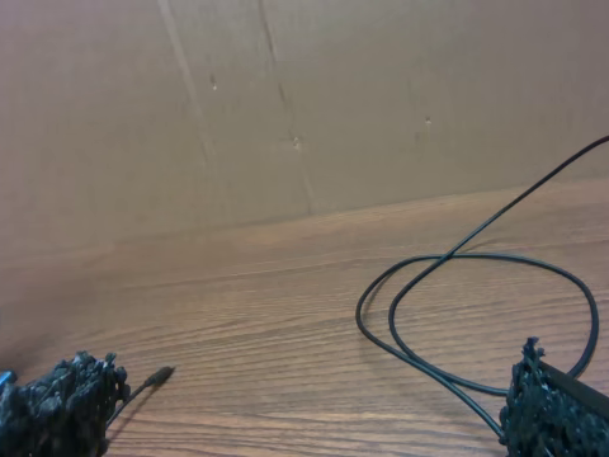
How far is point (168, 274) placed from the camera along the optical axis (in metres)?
0.60

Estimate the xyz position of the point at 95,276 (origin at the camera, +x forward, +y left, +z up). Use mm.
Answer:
(658, 330, -75)

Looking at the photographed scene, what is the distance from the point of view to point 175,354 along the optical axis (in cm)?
42.3

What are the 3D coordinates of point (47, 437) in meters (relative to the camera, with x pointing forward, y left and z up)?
(0.074, 0.046, -0.037)

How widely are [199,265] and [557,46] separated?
54.8cm

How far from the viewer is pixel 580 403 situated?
70 mm

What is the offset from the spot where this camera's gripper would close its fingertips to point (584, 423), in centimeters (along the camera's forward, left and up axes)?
(-2.6, -4.6, 0.1)

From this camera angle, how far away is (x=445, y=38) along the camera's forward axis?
515mm

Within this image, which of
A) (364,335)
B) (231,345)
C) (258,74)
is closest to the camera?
(364,335)

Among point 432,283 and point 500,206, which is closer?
point 432,283

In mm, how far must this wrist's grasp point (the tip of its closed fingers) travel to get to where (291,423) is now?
245

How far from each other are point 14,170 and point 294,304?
62.1 centimetres

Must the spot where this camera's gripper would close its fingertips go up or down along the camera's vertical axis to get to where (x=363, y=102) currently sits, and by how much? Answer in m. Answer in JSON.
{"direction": "up", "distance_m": 0.211}

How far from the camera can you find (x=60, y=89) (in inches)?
26.03

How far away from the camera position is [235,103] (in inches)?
24.05

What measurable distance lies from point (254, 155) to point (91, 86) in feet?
0.91

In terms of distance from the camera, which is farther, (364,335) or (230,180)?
(230,180)

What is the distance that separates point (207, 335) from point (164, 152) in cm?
35.2

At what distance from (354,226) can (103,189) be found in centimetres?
45.0

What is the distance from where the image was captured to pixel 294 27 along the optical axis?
1.799ft

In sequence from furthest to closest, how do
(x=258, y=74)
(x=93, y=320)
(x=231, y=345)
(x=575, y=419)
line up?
(x=258, y=74)
(x=93, y=320)
(x=231, y=345)
(x=575, y=419)

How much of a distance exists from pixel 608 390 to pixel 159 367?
377 millimetres

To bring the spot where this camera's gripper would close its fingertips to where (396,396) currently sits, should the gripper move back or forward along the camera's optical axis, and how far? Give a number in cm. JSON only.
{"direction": "forward", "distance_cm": 21.5}

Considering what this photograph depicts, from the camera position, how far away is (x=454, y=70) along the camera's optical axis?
52.9 cm

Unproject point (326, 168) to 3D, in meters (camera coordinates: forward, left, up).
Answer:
(0.624, -0.034, 0.091)

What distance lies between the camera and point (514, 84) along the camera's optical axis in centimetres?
52.0

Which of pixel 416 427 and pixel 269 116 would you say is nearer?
pixel 416 427
